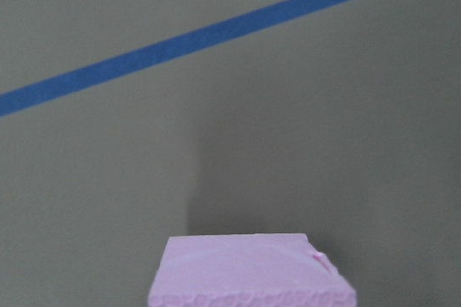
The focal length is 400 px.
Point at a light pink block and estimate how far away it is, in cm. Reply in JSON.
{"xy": [271, 275], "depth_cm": 12.9}
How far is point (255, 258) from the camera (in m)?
0.145
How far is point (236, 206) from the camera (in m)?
0.196
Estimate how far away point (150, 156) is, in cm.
19.5
